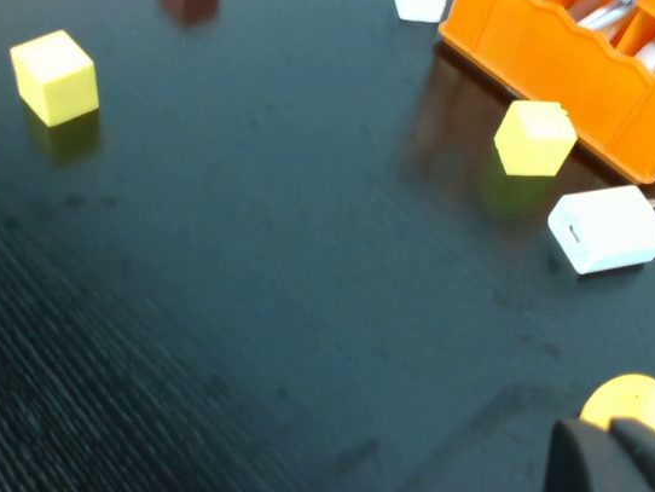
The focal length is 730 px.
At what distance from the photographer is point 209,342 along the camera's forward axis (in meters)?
0.388

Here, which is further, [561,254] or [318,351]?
[561,254]

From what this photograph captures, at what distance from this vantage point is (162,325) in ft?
1.277

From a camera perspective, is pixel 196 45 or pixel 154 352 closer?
pixel 154 352

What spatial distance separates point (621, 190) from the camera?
0.481 metres

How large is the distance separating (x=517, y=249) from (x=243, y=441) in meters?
0.220

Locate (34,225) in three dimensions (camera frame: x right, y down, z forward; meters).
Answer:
(-0.165, -0.011, 0.412)

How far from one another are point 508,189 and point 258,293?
197 millimetres

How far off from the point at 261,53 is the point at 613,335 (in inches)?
12.10

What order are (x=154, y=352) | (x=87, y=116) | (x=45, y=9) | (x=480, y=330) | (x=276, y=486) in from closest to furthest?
(x=276, y=486) < (x=154, y=352) < (x=480, y=330) < (x=87, y=116) < (x=45, y=9)

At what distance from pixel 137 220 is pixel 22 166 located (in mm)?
77

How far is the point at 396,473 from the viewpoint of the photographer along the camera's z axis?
1.194 ft

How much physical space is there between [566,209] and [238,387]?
0.240m

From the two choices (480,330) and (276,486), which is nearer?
(276,486)

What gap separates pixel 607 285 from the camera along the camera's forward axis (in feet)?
1.534

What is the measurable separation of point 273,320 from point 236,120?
0.516 feet

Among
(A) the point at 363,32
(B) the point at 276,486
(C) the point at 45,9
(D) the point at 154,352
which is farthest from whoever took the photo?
(A) the point at 363,32

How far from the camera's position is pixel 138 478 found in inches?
13.35

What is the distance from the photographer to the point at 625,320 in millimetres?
453

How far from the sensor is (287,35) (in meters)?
0.558

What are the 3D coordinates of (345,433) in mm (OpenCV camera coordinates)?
(9, 96, 372)

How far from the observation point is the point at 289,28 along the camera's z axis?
0.564 m

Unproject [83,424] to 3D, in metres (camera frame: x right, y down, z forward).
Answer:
(-0.117, 0.086, 0.350)
